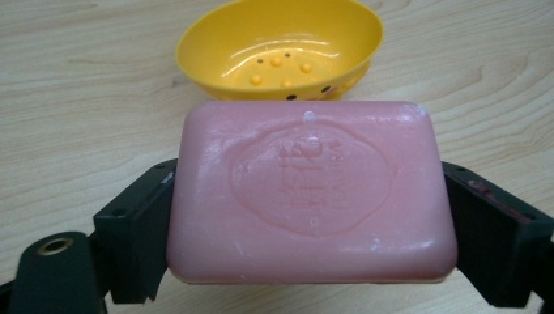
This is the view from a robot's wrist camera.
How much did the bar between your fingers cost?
Can't tell from the photo.

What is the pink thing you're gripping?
It's a bar of soap.

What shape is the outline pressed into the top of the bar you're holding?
It's an oval.

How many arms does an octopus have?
Eight arms.

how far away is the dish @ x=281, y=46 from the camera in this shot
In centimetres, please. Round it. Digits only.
21

